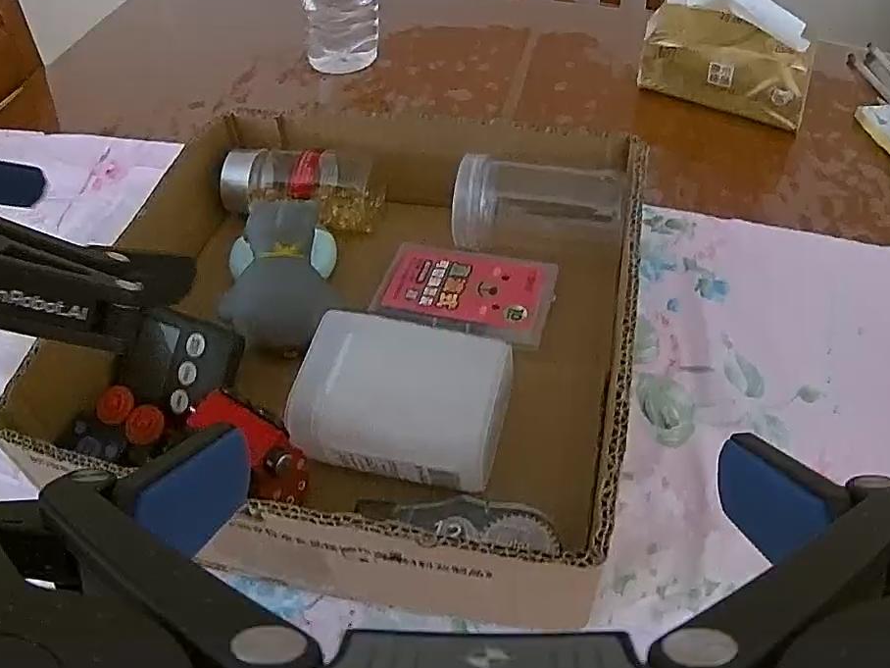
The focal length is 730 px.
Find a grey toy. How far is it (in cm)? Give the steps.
Position in the image: (278, 297)
Endpoints: (263, 350), (315, 202)
Size in the image = √((315 - 263)² + (350 - 202)²) = 157 px
Physical size ≈ 7.5 cm
Distance from the camera = focal length × physical size / size in the image = 730 × 7.5 / 157 = 34.9 cm
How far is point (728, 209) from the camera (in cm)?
45.7
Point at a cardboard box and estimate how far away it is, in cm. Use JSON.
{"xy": [562, 443], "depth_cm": 31.7}
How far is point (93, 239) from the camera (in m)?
0.43
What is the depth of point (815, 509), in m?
0.10
